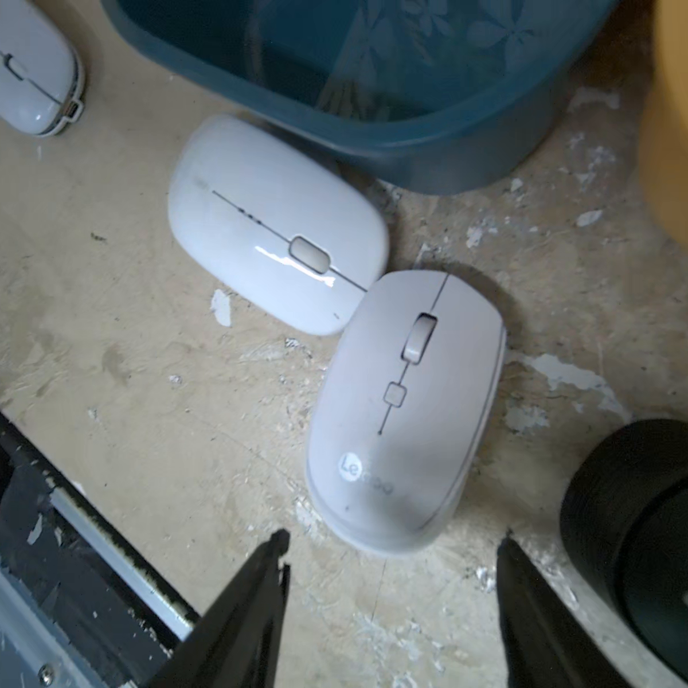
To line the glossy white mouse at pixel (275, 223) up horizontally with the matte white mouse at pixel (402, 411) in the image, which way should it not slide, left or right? left
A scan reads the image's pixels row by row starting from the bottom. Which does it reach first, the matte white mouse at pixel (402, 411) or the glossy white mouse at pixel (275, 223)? the matte white mouse
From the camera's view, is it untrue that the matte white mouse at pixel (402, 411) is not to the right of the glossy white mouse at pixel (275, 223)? yes
